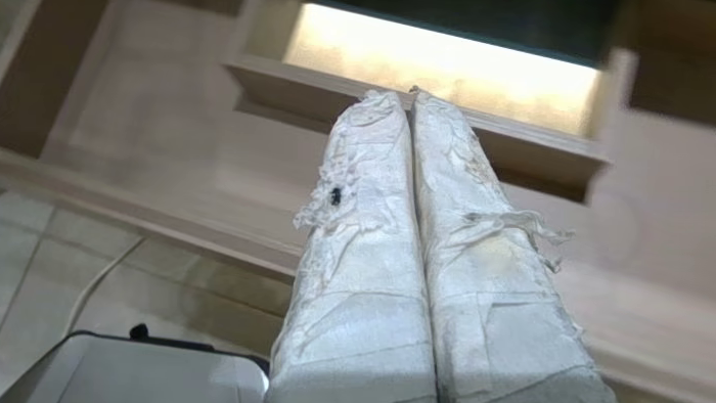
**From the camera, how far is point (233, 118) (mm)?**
From the lens, point (233, 118) is about 828 millimeters away.

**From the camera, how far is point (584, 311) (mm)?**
From the lens, point (584, 311) is about 730 millimeters away.

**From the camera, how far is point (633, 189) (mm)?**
From the lens, point (633, 189) is about 754 millimeters away.

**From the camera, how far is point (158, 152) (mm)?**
From the lens, point (158, 152) is about 829 millimeters away.

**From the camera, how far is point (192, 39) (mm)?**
From the lens, point (192, 39) is about 858 millimeters away.

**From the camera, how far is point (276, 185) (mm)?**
From the lens, point (276, 185) is about 803 millimeters away.

